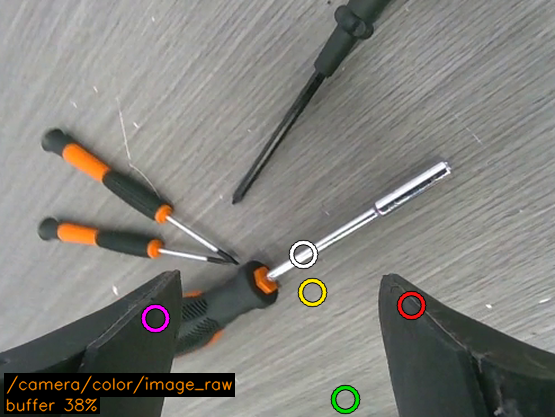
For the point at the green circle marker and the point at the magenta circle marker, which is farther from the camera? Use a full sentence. The point at the green circle marker is more distant.
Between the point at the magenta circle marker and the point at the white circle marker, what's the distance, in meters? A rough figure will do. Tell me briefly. It comes to 0.11 m.
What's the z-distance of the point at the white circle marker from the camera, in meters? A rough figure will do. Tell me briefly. 0.22 m from the camera.
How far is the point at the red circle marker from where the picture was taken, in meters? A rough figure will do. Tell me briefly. About 0.11 m.
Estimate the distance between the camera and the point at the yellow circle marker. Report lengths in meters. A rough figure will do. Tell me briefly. Roughly 0.22 m.
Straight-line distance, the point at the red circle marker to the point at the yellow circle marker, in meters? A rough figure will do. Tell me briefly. I'd say 0.12 m.
